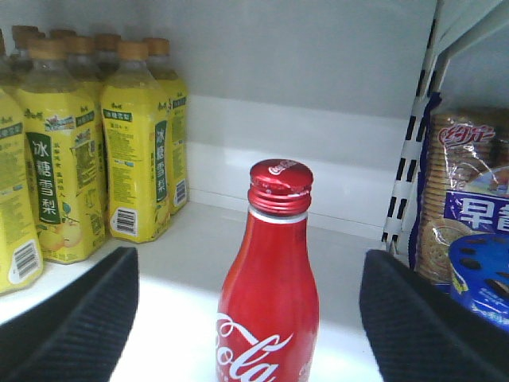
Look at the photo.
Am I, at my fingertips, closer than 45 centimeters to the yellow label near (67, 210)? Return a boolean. true
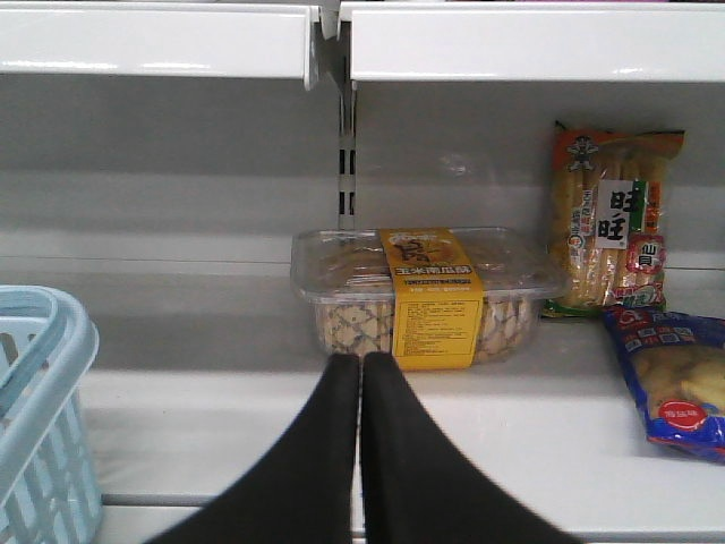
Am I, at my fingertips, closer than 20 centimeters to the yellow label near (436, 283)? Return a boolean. false
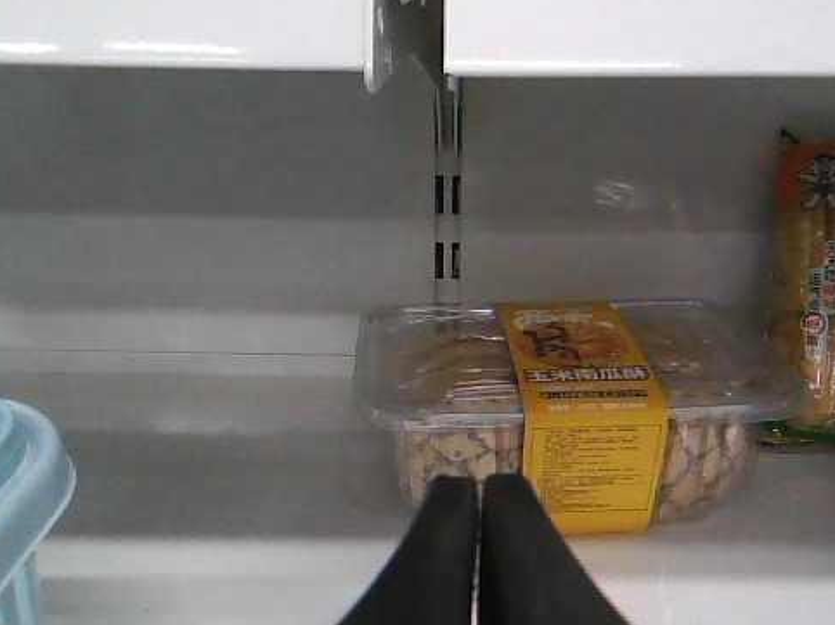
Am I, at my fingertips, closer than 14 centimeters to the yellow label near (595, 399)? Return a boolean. false
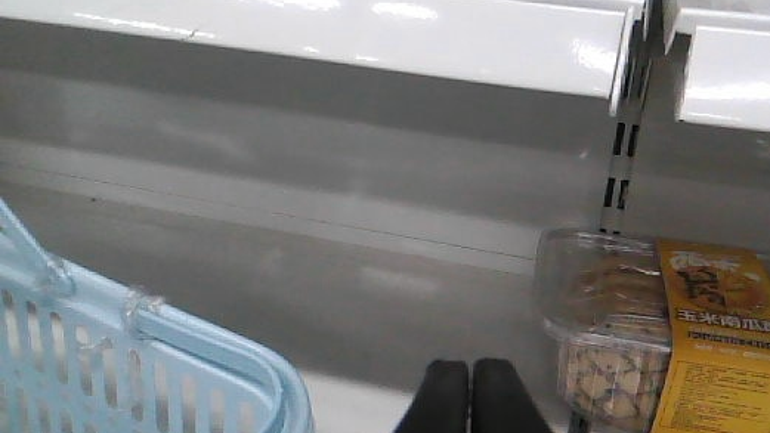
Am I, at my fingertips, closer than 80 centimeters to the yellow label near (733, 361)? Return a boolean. true
